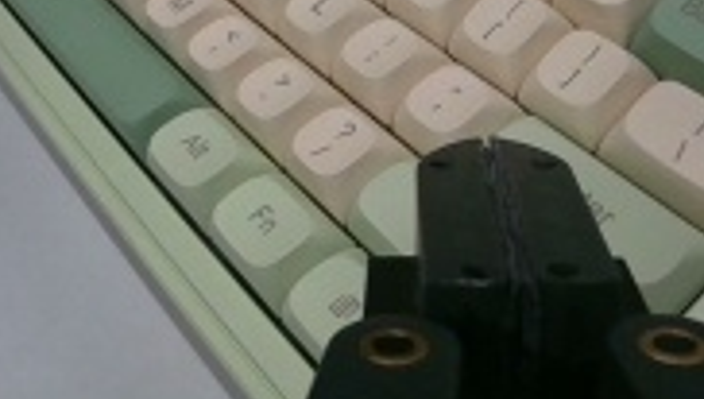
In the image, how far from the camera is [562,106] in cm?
13.8

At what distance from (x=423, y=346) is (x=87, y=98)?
13.5 centimetres

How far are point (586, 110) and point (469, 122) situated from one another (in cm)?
1.9

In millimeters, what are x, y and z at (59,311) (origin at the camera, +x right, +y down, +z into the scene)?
(-61, 23, 184)

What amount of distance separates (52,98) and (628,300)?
0.475 feet

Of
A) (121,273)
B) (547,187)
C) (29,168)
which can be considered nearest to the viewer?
(547,187)

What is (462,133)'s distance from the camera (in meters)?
0.141

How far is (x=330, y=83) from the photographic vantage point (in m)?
0.164

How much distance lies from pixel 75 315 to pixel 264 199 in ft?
0.195

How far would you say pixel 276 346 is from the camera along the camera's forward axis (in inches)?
5.39

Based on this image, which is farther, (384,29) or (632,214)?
(384,29)

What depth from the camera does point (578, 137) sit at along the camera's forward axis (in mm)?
137

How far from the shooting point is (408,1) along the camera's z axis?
0.532 feet

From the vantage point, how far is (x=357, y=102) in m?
0.158

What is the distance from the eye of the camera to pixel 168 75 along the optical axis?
17.3 centimetres

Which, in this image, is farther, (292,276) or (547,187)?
(292,276)

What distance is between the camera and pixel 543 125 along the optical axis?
0.457 ft

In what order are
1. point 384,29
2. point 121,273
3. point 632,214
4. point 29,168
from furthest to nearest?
point 29,168
point 121,273
point 384,29
point 632,214

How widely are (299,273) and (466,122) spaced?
0.037 m

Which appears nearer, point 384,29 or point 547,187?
point 547,187

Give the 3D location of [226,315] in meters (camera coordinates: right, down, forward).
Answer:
(-0.021, 0.019, 0.143)

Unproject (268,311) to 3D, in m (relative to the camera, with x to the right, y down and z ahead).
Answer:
(-0.013, 0.018, 0.142)
